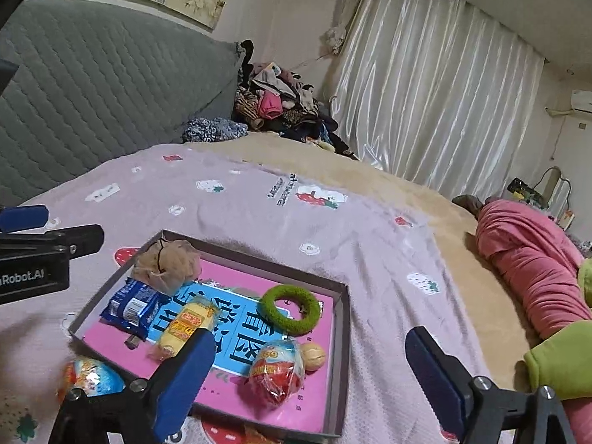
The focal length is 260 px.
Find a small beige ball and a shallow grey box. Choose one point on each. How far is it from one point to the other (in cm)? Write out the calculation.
Small beige ball: at (313, 355), depth ≈ 26.6 cm
Shallow grey box: at (341, 343), depth ≈ 31.0 cm
Difference across the image ≈ 3.4 cm
Depth difference = 31.0 − 26.6 = 4.4 cm
Total distance = √(difference across the image² + depth difference²) = √(3.4² + 4.4²) = 5.6 cm
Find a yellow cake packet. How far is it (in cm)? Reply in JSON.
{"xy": [186, 326], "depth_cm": 24.8}
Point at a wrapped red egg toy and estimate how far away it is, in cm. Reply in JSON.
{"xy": [277, 370], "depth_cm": 21.5}
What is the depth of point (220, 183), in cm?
61.0
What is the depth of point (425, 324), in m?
0.387
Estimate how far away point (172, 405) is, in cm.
6.6
